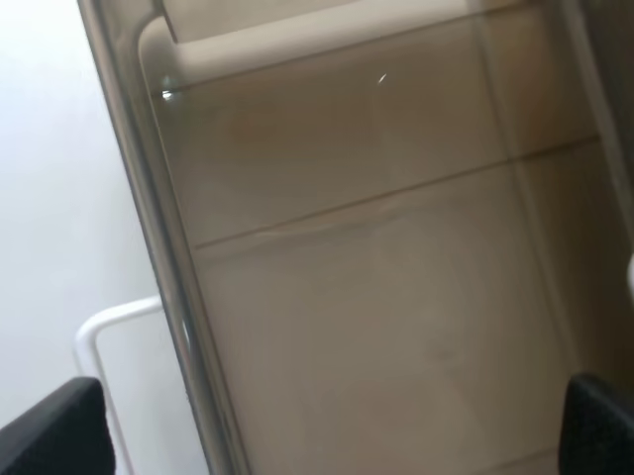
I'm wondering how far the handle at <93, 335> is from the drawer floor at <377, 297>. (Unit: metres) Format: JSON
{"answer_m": 0.122}
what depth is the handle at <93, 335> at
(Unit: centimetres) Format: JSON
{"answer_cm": 25.5}
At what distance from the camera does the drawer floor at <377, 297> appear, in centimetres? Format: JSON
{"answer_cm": 26.7}
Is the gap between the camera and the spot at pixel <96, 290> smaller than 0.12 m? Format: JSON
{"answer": false}
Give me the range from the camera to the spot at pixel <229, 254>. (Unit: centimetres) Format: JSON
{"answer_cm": 25.7}
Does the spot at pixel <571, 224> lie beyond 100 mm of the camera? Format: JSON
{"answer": true}
